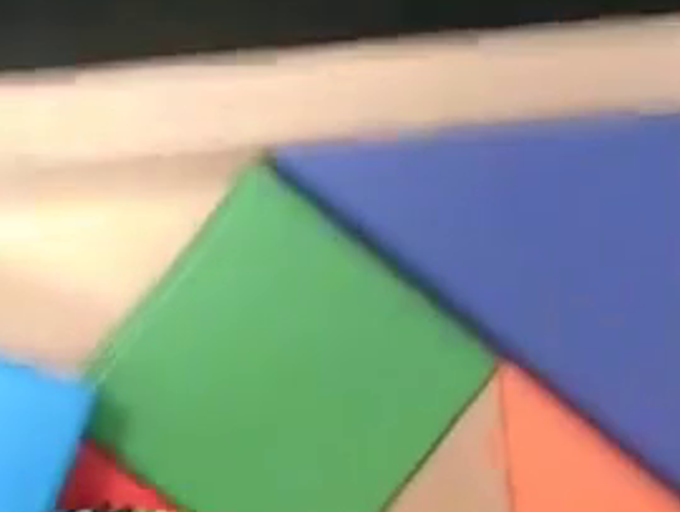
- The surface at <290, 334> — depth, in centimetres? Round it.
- around 13 cm
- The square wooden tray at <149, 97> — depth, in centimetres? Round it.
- around 13 cm
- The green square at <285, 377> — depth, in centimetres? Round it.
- around 13 cm
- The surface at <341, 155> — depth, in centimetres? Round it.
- around 13 cm
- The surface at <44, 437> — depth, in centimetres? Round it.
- around 12 cm
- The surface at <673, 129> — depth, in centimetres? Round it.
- around 14 cm
